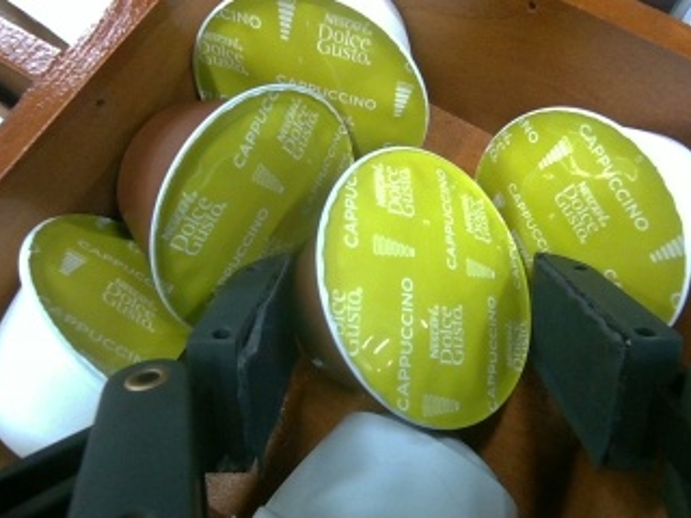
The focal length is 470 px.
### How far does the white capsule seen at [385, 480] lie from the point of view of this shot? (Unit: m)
about 0.07m

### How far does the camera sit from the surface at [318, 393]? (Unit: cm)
about 11cm

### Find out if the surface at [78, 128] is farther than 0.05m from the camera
yes

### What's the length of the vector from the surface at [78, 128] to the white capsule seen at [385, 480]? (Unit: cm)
about 8cm

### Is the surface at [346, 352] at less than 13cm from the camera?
yes

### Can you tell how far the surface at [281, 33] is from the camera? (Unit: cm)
about 9cm

